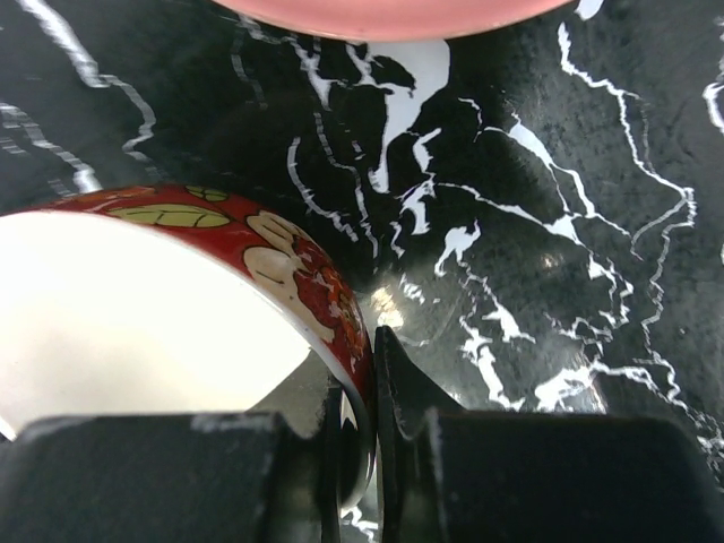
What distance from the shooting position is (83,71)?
143mm

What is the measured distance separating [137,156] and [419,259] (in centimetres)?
10.6

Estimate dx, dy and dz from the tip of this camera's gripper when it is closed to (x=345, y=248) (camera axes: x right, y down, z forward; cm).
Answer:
(-0.6, -3.0, 1.2)

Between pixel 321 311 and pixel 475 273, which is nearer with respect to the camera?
pixel 321 311

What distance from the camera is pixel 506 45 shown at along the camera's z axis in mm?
121

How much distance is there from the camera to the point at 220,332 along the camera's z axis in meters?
0.154

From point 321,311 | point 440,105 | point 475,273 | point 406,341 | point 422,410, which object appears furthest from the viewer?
point 406,341

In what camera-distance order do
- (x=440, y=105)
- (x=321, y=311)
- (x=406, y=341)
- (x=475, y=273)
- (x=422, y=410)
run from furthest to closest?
(x=406, y=341), (x=475, y=273), (x=440, y=105), (x=321, y=311), (x=422, y=410)

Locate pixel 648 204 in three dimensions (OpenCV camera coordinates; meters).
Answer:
(0.088, -0.023, 0.137)

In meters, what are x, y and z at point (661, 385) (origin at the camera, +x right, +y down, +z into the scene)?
(0.115, 0.043, 0.172)

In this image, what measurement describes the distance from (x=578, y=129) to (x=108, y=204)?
0.413ft

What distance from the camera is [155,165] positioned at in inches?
6.15

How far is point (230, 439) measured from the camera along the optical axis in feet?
0.117

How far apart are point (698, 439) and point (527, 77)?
166 mm

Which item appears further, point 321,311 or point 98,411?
point 98,411

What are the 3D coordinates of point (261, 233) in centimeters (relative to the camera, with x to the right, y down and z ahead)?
(-2.5, -1.0, 10.8)

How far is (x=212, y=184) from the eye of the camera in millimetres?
157

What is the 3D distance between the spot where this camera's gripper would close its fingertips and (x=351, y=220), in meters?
0.040

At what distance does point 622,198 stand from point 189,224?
0.126m

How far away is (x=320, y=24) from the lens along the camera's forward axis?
0.114m

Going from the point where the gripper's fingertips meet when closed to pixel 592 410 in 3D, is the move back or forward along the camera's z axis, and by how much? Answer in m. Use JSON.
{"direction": "forward", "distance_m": 0.034}

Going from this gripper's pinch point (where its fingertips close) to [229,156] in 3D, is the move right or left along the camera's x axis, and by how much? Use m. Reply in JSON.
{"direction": "left", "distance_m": 0.045}

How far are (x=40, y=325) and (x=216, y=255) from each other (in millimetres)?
78

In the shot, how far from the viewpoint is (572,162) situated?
13.4 cm

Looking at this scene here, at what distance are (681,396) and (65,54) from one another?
0.253 m

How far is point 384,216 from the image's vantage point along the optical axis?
0.153 metres
